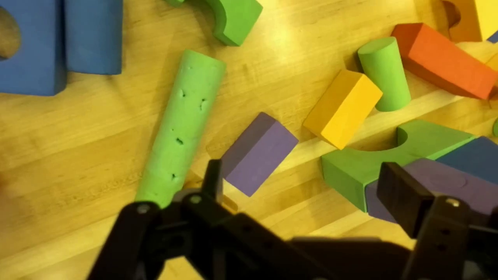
Q1. gripper aperture needed for the purple block at pixel (265,143)?
A1. I'd estimate 4.9 centimetres.

Q2. Distance between the purple block at pixel (265,143) and the long green cylinder at pixel (201,71) please
A2. They're about 8.8 centimetres apart.

Q3. So how far away from us is the purple block at pixel (265,143) in this picture?
A3. 26.7 centimetres, roughly.

Q4. Estimate the actual length of the purple block at pixel (265,143).
A4. Estimated 7.3 centimetres.

Q5. Give me the range from the camera to the long green cylinder at pixel (201,71).
A5. The long green cylinder at pixel (201,71) sits about 22.8 centimetres away.

